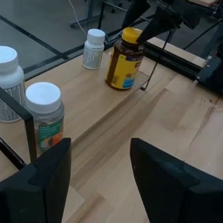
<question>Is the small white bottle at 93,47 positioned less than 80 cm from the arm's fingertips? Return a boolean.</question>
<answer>True</answer>
